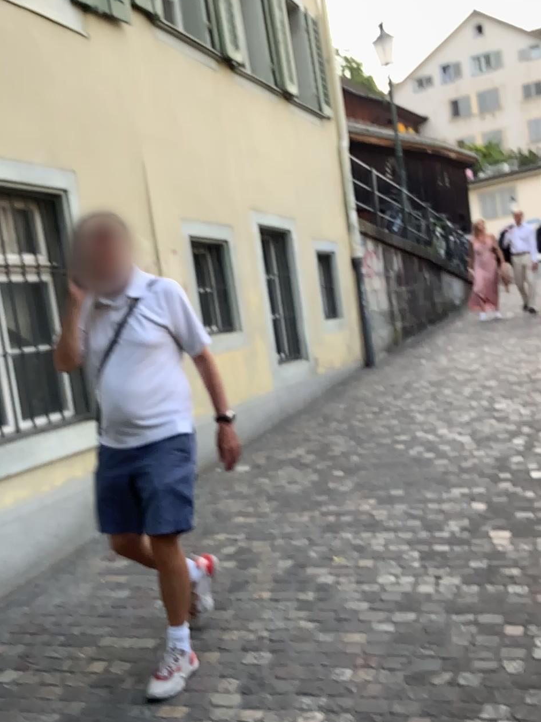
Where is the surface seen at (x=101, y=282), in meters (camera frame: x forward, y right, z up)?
(3.40, -0.62, 0.29)

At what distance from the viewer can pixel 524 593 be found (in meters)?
3.74

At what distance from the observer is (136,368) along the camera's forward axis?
3.39m

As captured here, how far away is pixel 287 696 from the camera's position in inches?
123

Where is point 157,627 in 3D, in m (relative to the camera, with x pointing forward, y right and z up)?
(3.86, -0.47, -1.12)

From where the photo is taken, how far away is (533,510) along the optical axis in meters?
4.75

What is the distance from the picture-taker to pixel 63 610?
416 cm

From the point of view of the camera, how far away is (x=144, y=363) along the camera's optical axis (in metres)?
3.39

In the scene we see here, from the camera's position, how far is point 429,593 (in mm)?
3875

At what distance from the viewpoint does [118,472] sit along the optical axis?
3385 millimetres

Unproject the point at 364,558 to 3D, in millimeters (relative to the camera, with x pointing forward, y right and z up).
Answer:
(4415, 451, -943)

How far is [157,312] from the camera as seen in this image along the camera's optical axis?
335 cm
